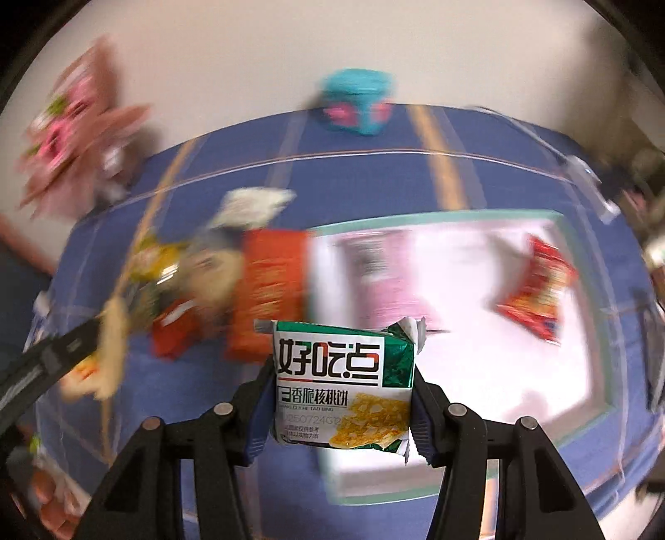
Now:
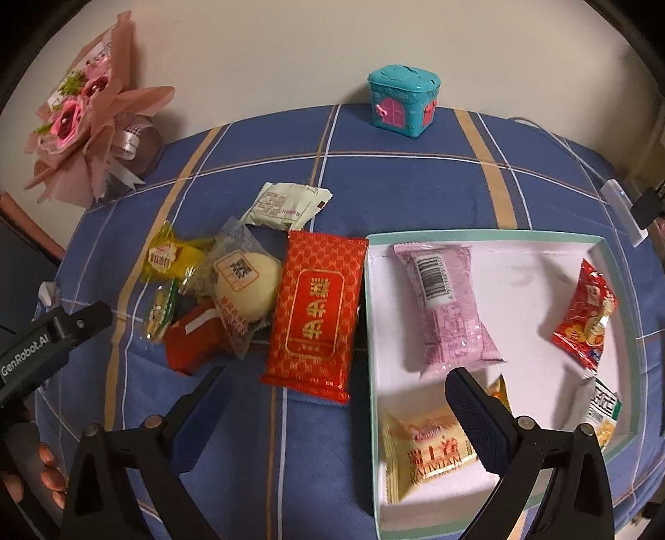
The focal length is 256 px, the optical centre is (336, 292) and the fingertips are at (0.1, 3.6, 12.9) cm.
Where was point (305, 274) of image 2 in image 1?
[262, 265]
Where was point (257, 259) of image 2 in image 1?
[225, 255]
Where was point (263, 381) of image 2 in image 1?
[231, 357]
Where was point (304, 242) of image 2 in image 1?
[262, 237]
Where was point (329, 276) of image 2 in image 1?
[282, 264]
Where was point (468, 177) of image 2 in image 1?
[418, 167]
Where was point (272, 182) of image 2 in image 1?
[240, 187]
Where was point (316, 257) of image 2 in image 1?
[271, 249]
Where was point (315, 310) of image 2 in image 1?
[270, 294]
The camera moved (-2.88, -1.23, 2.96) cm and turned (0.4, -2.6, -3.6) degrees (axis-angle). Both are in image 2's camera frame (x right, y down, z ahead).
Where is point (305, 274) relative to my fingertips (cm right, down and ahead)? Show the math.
Same point in image 1: (262, 265)
Lens distortion: too large to triangulate
Depth by eye ≈ 17.6 cm
Right of the camera = (x - centre x) * depth / focal length = (305 - 336) * 17.6 / 256 = -2.1 cm
Down from the camera = (y - centre y) * depth / focal length = (274 - 292) * 17.6 / 256 = -1.2 cm
From the fingertips = (right, down, depth) - fingertips = (-2.1, -1.2, 17.6) - (0.1, 3.6, 12.9) = (-2.2, -4.8, 4.7) cm
Between the fingers? no
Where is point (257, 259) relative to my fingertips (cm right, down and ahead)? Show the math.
Same point in image 1: (225, 255)
Lens distortion: too large to triangulate
Depth by eye ≈ 19.3 cm
Right of the camera ≈ -6.2 cm
Down from the camera ≈ -2.6 cm
From the fingertips = (right, down, depth) - fingertips = (-6.2, -2.6, 19.3) - (0.1, 3.6, 12.9) = (-6.3, -6.2, 6.4) cm
Between the fingers? no
